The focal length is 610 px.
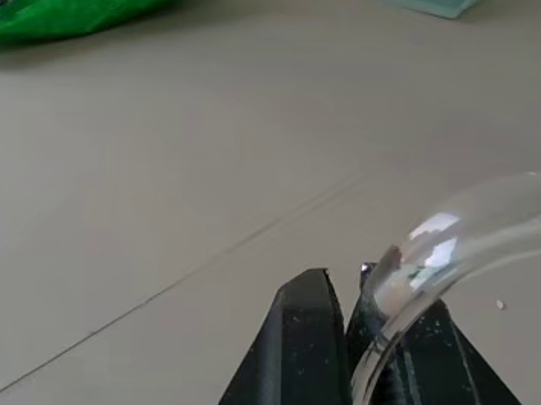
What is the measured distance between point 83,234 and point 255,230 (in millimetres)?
66

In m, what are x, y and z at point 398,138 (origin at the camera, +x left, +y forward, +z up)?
(-0.064, 0.305, 0.032)

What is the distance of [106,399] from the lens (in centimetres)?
17.3

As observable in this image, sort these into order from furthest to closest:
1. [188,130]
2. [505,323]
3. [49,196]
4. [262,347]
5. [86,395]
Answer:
[188,130]
[49,196]
[505,323]
[86,395]
[262,347]

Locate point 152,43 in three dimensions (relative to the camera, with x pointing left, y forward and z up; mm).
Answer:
(74, 387, 100)

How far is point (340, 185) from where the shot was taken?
26.7cm

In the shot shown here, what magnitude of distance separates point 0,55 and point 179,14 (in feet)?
0.423

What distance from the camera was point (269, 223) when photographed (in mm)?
243

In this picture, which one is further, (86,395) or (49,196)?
(49,196)

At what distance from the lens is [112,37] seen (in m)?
0.388

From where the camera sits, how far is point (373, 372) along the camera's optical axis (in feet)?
0.238

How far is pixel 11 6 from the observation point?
1.122ft

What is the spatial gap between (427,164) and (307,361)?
0.232 metres

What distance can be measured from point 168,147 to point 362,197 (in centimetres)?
9.4

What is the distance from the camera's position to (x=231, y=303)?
0.679ft

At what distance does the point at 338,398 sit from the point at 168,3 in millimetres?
425

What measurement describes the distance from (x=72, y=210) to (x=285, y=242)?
8.6 centimetres

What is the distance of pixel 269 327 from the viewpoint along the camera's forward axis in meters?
0.074

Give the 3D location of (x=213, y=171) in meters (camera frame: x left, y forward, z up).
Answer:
(0.025, 0.271, 0.013)

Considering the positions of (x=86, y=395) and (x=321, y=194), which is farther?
(x=321, y=194)

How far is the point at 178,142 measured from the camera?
0.949ft

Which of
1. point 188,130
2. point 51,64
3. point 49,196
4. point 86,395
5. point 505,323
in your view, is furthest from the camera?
point 51,64
